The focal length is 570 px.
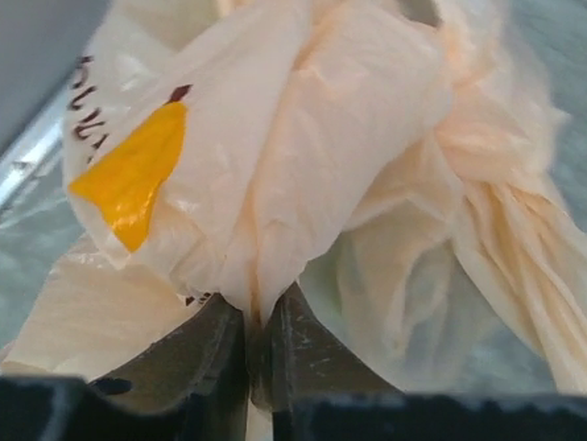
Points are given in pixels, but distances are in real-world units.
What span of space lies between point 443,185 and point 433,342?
114mm

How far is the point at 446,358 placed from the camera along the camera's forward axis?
0.937 ft

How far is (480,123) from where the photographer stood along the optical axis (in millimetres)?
199

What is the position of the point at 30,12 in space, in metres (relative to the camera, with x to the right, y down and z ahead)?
(-0.112, -0.089, 0.239)

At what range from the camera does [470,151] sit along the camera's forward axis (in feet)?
0.668

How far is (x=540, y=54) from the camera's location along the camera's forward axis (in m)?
0.274

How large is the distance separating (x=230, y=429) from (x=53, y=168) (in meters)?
0.248

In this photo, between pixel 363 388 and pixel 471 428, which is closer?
pixel 471 428

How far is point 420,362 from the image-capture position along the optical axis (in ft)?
0.935

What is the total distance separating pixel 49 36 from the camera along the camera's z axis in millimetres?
262

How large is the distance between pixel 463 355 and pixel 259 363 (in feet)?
0.630

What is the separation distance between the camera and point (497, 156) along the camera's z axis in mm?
205

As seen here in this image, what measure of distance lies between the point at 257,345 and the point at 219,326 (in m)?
0.022

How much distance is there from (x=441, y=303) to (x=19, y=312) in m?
0.221

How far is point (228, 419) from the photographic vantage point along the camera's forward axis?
0.084 meters

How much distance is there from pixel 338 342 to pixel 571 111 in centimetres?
23.3

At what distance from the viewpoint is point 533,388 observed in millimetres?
288

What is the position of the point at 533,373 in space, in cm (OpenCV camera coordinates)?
(12.0, 7.6, 28.6)

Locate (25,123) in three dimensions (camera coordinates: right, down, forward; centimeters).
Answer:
(-14.2, -5.2, 29.9)
